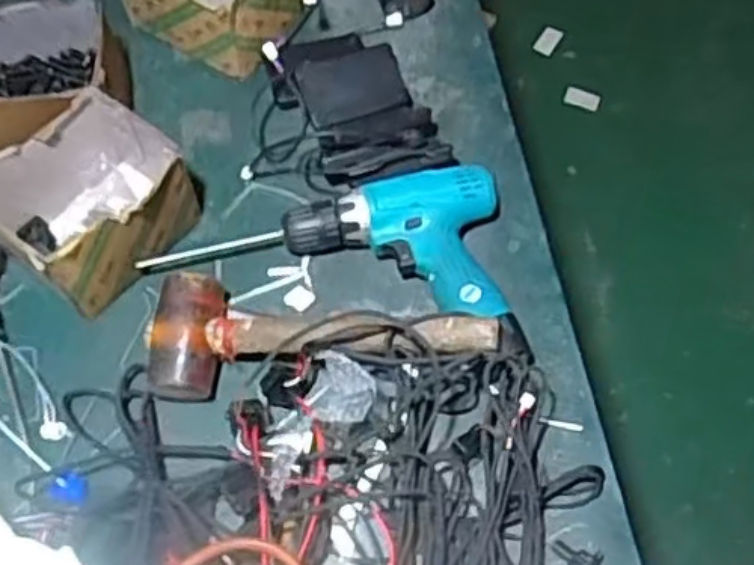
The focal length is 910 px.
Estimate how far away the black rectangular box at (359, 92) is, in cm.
86.6
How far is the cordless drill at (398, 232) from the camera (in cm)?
79.3
